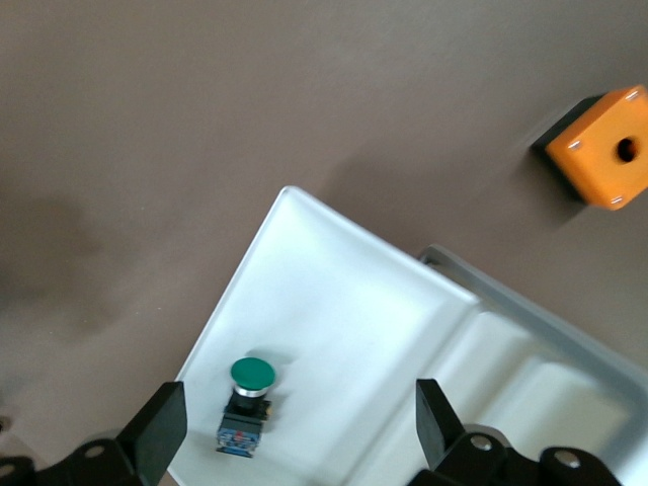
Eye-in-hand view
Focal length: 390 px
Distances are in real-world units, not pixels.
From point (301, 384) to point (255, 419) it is 1.9 inches.
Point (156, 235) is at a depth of 15.8 inches.
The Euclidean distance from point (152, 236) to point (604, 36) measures 19.0 inches.
